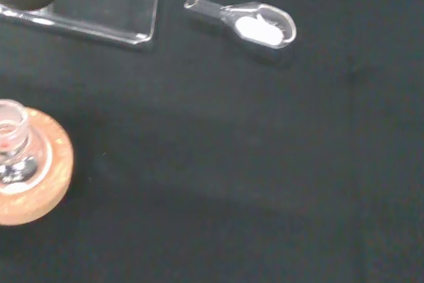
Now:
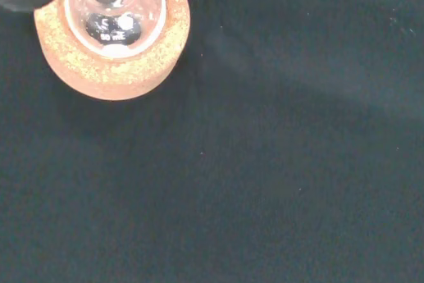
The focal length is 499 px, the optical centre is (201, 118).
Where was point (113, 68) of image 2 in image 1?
[13, 201]
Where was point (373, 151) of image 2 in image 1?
[232, 237]
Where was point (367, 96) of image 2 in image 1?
[224, 194]
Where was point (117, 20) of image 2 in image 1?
[15, 166]
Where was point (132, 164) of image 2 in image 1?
[35, 275]
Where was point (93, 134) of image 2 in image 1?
[1, 254]
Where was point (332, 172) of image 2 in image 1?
[200, 259]
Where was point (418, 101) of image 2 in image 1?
[264, 193]
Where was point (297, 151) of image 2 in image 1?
[171, 245]
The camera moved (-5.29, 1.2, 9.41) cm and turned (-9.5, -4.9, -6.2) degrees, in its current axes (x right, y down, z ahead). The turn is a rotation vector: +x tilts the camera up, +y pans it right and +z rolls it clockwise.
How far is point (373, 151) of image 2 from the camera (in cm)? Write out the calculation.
Match in image 1: (232, 237)
Lens distortion: small
Without the rotation = (232, 237) rotated by (9.5, 4.9, 6.2) degrees = (265, 158)
Parallax in x = 265 − 373 = -108 px
Pixels from centre = 265 − 201 = 64 px
Depth = (focal length × move right − pixels from centre × move ahead) ÷ parallax = (499 × (-5.29) − 64 × 9.41) ÷ (-108) = (-2639.71 − 602.24) ÷ (-108) = -3241.95 ÷ (-108) = 30.0 cm
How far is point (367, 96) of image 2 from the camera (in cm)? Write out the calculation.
Match in image 1: (224, 194)
Lens distortion: small
Without the rotation = (224, 194) rotated by (9.5, 4.9, 6.2) degrees = (263, 115)
Parallax in x = 263 − 367 = -104 px
Pixels from centre = 263 − 201 = 62 px
Depth = (focal length × move right − pixels from centre × move ahead) ÷ parallax = (499 × (-5.29) − 62 × 9.41) ÷ (-104) = (-2639.71 − 583.42) ÷ (-104) = -3223.13 ÷ (-104) = 31.0 cm
